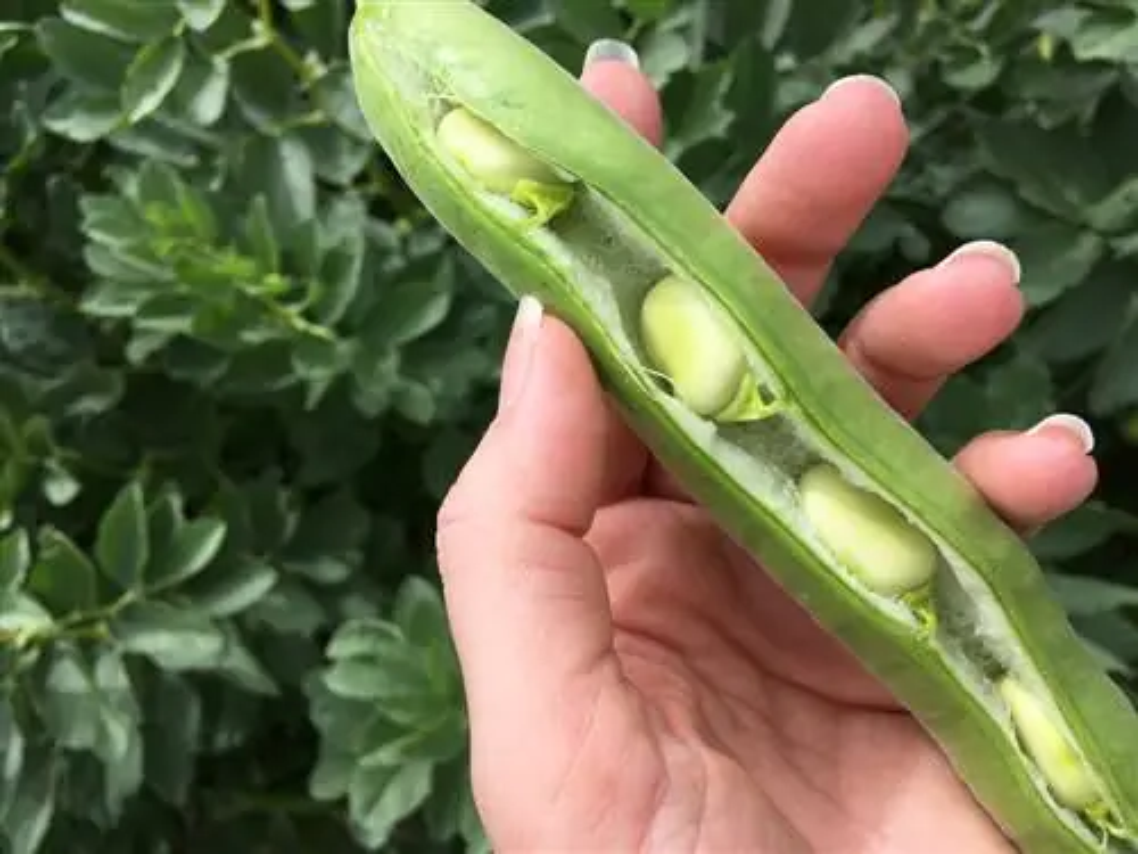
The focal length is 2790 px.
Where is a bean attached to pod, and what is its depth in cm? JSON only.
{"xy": [695, 347], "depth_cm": 37.2}
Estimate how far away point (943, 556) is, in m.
0.381
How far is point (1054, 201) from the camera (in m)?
0.462
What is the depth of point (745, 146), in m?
0.469
